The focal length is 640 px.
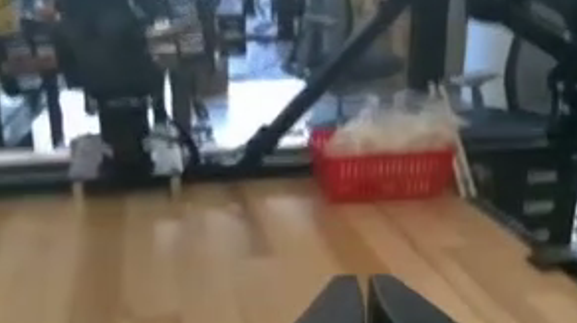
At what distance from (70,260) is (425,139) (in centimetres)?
38.1

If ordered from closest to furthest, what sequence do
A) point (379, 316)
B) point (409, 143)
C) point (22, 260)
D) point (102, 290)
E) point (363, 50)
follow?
point (379, 316)
point (102, 290)
point (22, 260)
point (409, 143)
point (363, 50)

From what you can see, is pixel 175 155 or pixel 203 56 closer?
pixel 203 56

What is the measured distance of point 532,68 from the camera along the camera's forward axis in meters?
2.702

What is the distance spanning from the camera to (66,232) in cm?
62.8

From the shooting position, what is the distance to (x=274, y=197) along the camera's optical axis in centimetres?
71.8

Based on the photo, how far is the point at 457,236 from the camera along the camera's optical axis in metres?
0.610

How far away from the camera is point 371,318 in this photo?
0.295 ft

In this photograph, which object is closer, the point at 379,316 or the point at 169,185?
the point at 379,316

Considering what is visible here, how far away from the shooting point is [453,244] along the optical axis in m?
0.594

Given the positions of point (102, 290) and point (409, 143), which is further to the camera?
point (409, 143)

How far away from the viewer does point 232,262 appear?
1.840 ft

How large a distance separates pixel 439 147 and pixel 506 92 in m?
2.284

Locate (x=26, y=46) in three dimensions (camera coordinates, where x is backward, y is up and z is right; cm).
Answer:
(-55.3, 9.6, -22.0)

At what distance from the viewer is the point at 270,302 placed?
494 millimetres

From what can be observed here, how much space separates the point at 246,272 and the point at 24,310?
17.4 centimetres

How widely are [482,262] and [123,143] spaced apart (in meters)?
0.417

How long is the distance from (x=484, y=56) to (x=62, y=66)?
9.826ft

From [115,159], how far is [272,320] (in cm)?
35.2

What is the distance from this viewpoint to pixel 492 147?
83.0 cm

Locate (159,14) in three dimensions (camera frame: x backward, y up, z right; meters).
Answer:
(-0.579, 0.129, -0.113)

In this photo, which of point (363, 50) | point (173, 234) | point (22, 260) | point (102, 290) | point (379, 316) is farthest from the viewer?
point (363, 50)

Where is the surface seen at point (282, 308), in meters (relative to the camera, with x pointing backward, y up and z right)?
(-0.484, -0.112, -0.004)
